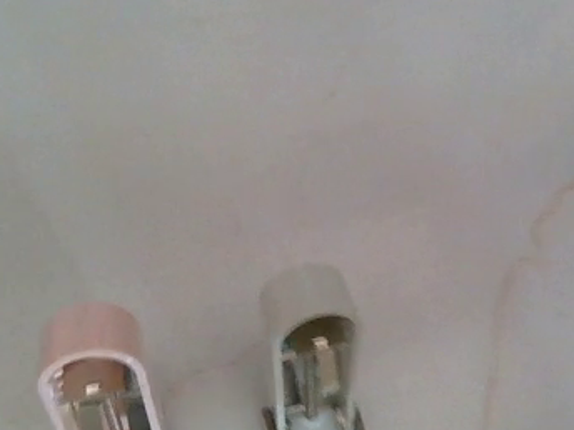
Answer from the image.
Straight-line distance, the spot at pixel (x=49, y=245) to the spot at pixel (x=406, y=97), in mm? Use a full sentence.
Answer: The estimated distance from the spot at pixel (x=406, y=97) to the spot at pixel (x=49, y=245) is 135 millimetres.
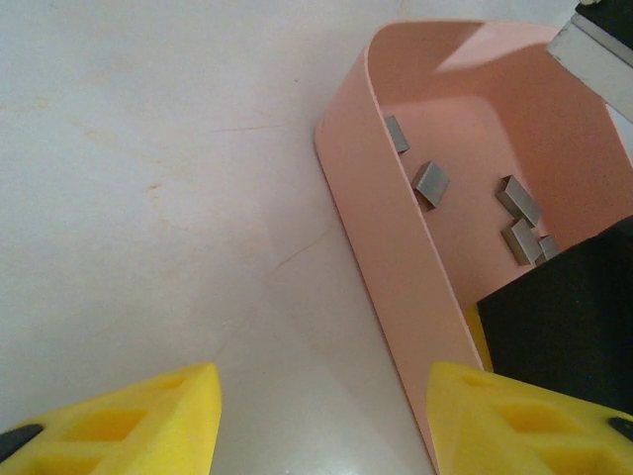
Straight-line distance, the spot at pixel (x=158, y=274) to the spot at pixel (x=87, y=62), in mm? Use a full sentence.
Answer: The estimated distance from the spot at pixel (x=87, y=62) to the spot at pixel (x=158, y=274) is 66 millimetres.
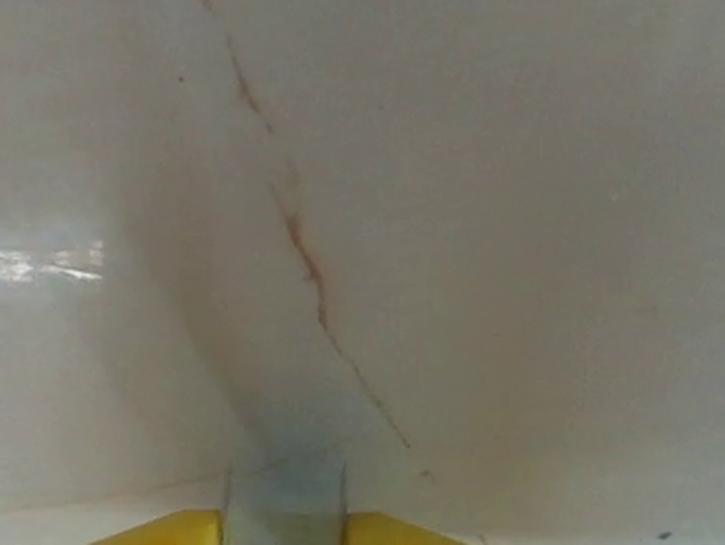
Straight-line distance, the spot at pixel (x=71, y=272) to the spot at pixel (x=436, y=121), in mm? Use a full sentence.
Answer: The estimated distance from the spot at pixel (x=436, y=121) to the spot at pixel (x=71, y=272) is 40 millimetres.
